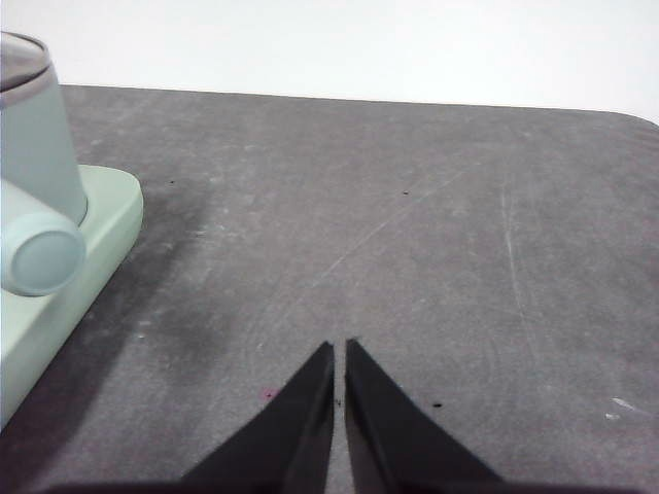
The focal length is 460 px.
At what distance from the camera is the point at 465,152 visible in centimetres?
53.6

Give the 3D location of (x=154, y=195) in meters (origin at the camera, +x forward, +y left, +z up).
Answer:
(0.422, 0.166, 0.046)

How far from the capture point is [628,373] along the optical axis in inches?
10.69

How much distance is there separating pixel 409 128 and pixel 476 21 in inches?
7.06

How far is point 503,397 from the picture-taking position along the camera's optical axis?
0.830 feet

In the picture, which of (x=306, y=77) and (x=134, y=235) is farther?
(x=306, y=77)

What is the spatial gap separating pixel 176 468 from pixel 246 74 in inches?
22.69

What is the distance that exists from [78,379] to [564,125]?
632 millimetres

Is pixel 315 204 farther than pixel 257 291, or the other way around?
pixel 315 204

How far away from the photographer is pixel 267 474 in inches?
2.65

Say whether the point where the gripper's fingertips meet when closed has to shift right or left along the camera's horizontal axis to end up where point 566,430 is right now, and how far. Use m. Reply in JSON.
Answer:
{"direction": "right", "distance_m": 0.116}

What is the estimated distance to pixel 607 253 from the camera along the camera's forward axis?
37.4 cm

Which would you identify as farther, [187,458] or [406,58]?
[406,58]

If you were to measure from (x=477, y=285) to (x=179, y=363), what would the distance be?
0.673 ft

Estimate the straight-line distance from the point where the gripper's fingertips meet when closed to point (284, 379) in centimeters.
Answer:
14.4

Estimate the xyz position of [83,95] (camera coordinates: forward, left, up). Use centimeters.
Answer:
(64.0, 34.8, 20.7)

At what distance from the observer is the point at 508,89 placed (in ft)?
2.192

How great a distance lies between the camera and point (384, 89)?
67.4 cm

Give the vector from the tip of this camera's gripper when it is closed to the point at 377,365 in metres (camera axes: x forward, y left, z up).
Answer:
(-0.018, -0.008, 0.002)

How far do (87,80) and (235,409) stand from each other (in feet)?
2.067

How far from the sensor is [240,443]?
76 mm

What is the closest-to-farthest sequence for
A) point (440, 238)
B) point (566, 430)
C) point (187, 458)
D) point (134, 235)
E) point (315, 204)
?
point (187, 458), point (566, 430), point (134, 235), point (440, 238), point (315, 204)

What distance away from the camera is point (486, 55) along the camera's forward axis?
645mm

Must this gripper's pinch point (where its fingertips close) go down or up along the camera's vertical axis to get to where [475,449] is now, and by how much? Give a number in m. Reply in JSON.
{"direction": "down", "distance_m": 0.070}

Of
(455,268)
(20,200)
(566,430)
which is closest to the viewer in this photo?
(20,200)

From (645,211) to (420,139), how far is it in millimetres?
246

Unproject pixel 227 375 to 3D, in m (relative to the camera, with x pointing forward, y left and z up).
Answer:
(0.258, 0.061, -0.072)
